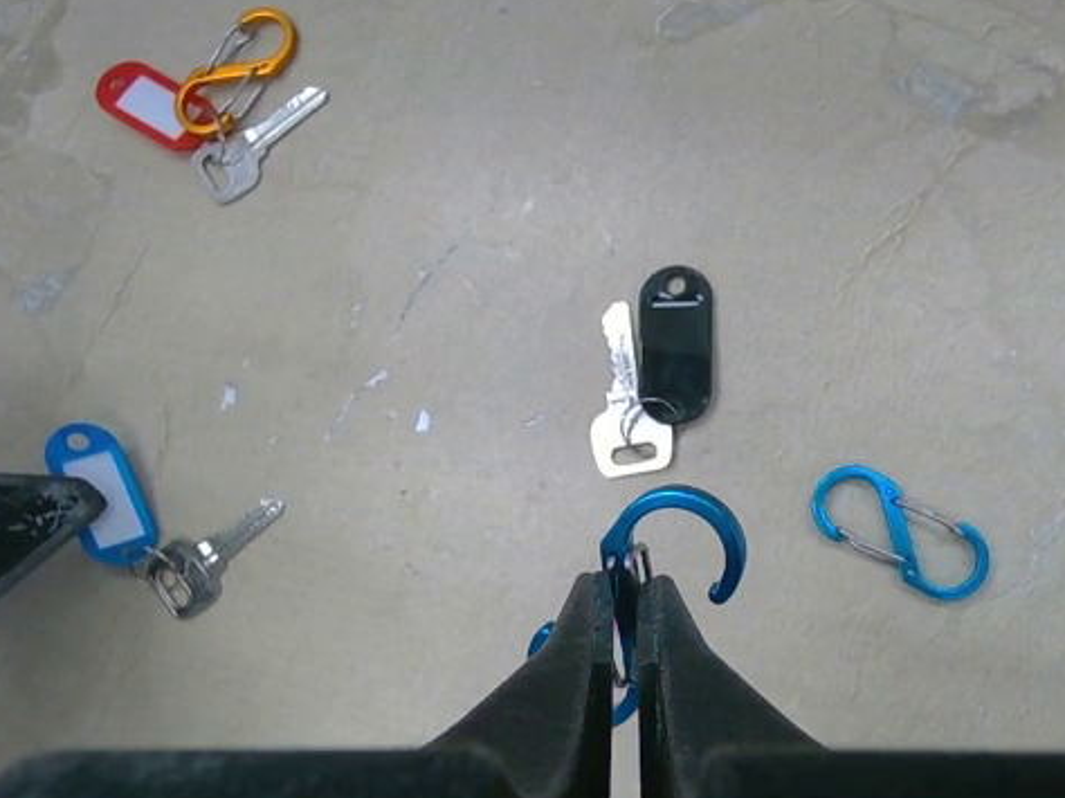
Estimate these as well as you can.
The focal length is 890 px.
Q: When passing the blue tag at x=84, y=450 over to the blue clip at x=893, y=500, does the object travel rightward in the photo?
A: yes
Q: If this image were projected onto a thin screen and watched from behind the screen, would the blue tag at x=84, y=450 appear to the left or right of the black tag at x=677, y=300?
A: right
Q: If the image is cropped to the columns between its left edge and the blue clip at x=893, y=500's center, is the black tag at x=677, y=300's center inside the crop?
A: yes
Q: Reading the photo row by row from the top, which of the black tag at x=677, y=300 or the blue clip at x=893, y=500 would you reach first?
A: the black tag
